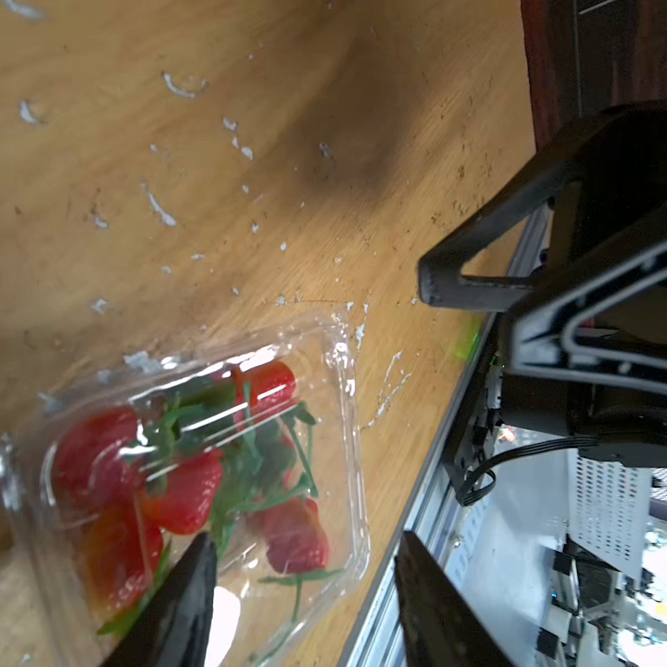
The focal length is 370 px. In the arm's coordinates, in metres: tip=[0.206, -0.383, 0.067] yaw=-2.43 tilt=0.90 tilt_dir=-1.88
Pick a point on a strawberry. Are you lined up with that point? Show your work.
Strawberry: at (179, 510)
Spot straight below the gripper: (212, 500)
Gap right in the image ≈ -0.011 m
Gap up in the image ≈ 0.001 m
Image right, in the arm's axes = (cos(yaw), sin(yaw)) = (cos(-2.43), sin(-2.43)) = (-0.757, -0.653)
Image up, in the arm's axes = (-sin(yaw), cos(yaw)) = (0.653, -0.757)
Move = gap right × image right + gap up × image up = -0.011 × (-0.757, -0.653) + 0.001 × (0.653, -0.757) = (0.009, 0.006) m
Goal = tip + move = (0.206, -0.383) + (0.009, 0.006) = (0.215, -0.377) m
Distance to move = √(0.009² + 0.006²) = 0.011 m
Lined up (within 0.02 m)? 0.011 < 0.02, so yes
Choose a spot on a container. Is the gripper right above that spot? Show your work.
Container: at (182, 420)
Spot straight below the gripper: (212, 500)
Gap right in the image ≈ -0.005 m
Gap up in the image ≈ 0.024 m
Image right, in the arm's axes = (cos(yaw), sin(yaw)) = (cos(-2.43), sin(-2.43)) = (-0.757, -0.653)
Image up, in the arm's axes = (-sin(yaw), cos(yaw)) = (0.653, -0.757)
Move = gap right × image right + gap up × image up = -0.005 × (-0.757, -0.653) + 0.024 × (0.653, -0.757) = (0.019, -0.015) m
Goal = tip + move = (0.206, -0.383) + (0.019, -0.015) = (0.225, -0.398) m
Distance to move = √(0.019² + (-0.015)²) = 0.024 m
Lined up (within 0.02 m)? 0.024 ≥ 0.02, so no
